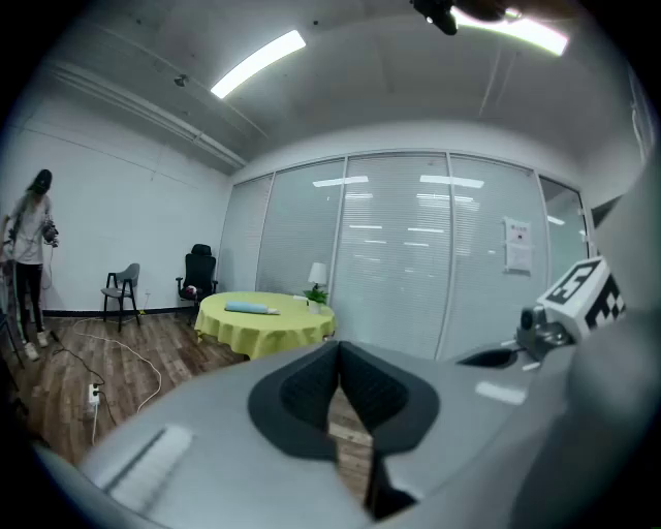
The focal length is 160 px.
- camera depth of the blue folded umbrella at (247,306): 0.86 m.
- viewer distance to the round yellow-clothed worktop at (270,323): 0.77 m.
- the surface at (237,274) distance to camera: 2.12 m.
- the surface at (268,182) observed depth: 2.06 m.
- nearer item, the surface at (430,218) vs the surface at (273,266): The surface at (430,218).
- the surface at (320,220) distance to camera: 1.65 m.
